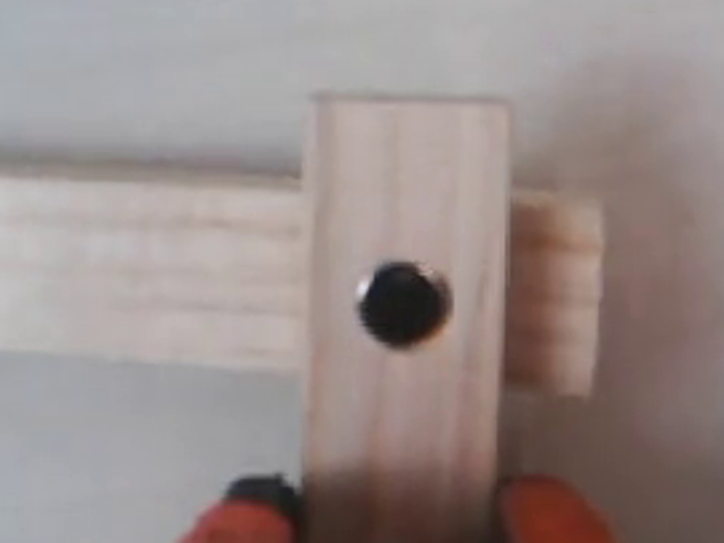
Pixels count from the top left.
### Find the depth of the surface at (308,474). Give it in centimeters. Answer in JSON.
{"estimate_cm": 10.7}

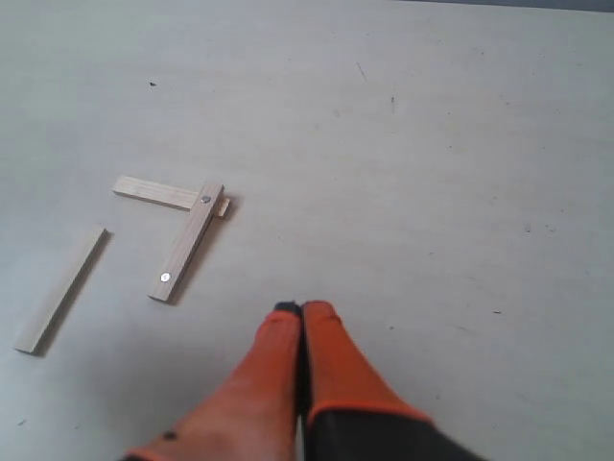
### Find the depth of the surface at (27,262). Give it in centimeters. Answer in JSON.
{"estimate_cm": 39.6}

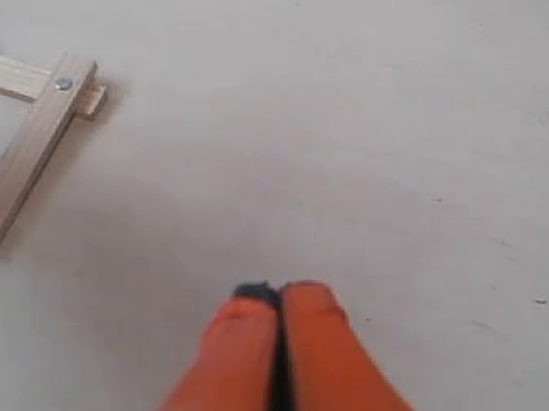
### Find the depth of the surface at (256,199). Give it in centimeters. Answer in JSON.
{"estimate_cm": 37.5}

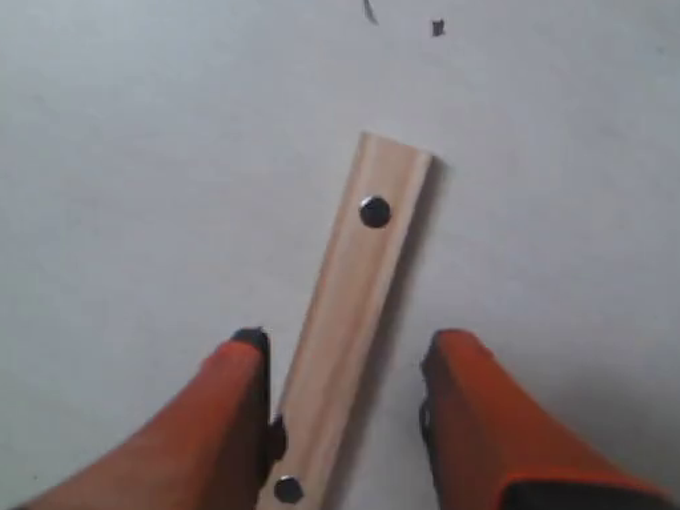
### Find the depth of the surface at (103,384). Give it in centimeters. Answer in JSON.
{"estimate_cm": 18.3}

